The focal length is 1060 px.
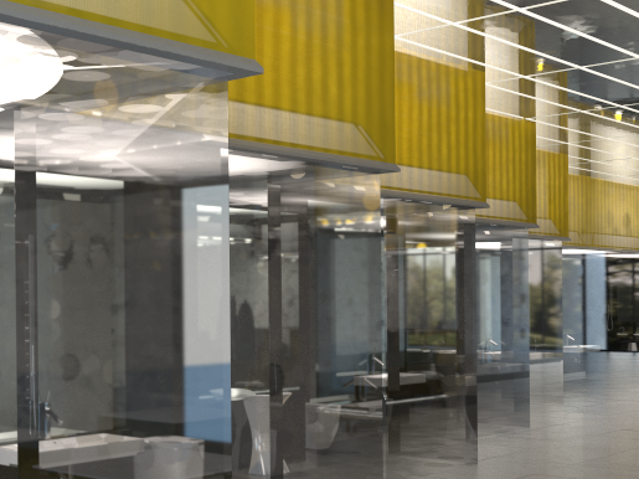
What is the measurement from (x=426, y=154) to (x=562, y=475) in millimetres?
4880

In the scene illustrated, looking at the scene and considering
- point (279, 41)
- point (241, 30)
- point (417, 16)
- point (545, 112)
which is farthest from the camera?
point (545, 112)

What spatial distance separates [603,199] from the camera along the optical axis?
3189 centimetres

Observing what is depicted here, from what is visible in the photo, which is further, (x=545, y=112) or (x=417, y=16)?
(x=545, y=112)

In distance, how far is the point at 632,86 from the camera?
1828 cm

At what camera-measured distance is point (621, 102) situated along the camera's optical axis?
1968cm

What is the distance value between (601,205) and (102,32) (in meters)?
27.7

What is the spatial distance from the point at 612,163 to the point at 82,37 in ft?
79.8

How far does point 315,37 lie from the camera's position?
10702 millimetres

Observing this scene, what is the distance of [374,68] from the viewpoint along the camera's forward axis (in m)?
11.5

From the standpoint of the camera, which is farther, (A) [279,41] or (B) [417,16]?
(B) [417,16]

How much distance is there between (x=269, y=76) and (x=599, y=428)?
1346 cm

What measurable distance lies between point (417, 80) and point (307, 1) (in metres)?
4.79

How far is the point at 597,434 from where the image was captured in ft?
66.2

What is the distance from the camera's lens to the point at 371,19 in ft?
37.7

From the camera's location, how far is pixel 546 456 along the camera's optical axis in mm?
17318

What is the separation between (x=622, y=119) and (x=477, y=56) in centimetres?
691

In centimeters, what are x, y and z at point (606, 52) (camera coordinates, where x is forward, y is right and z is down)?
(1573, 390, -256)

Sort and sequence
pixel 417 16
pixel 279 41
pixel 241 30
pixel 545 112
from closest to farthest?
pixel 241 30
pixel 279 41
pixel 417 16
pixel 545 112

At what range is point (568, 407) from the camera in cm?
2524

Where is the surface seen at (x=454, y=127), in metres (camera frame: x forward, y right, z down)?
(15.93, 1.89, -1.60)

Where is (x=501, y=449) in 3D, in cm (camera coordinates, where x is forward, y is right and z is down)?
(1798, 293, 349)
